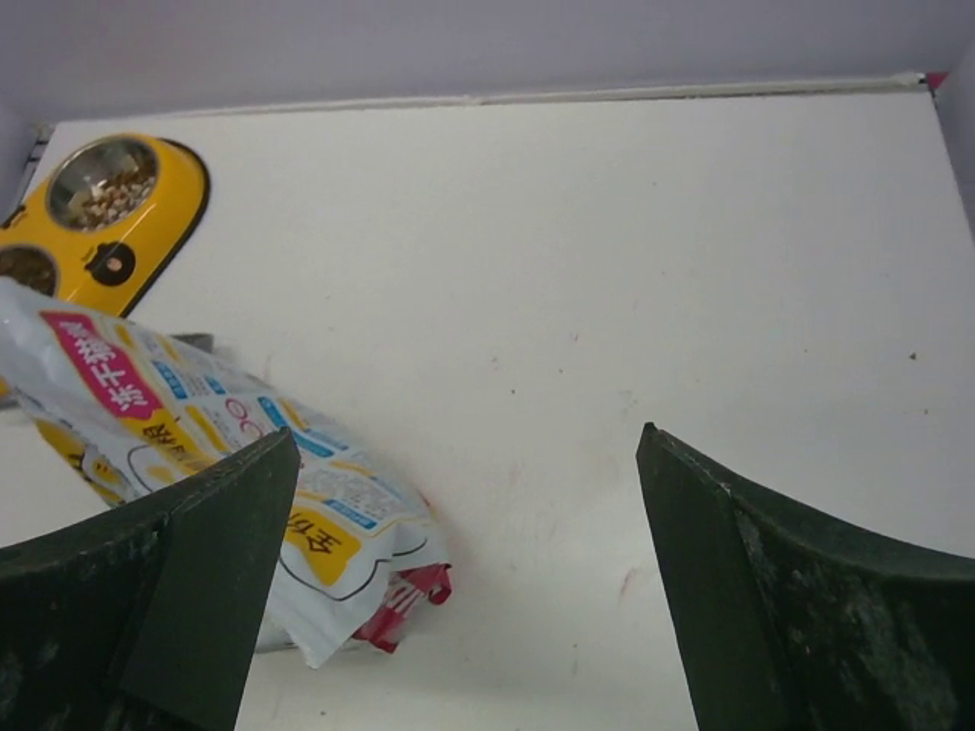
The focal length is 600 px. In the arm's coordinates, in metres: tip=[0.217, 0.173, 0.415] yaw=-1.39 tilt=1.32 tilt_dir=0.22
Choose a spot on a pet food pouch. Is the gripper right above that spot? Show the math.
Pet food pouch: pixel (140, 410)
Where the gripper would land: (548, 592)
Gap right in the picture ≈ -0.219 m
Gap up in the picture ≈ 0.081 m
Picture right, in the arm's axes = (cos(yaw), sin(yaw)) = (cos(-1.39), sin(-1.39)) = (0.180, -0.984)
Picture up, in the arm's axes = (-sin(yaw), cos(yaw)) = (0.984, 0.180)
Move = gap right * picture right + gap up * picture up = -0.219 * (0.180, -0.984) + 0.081 * (0.984, 0.180) = (0.040, 0.230) m
New position = tip + move = (0.217, 0.173) + (0.040, 0.230) = (0.257, 0.403) m
Distance to move = sqrt(0.040^2 + 0.230^2) = 0.233 m
Lined up (within 0.02 m)? 0.233 >= 0.02, so no
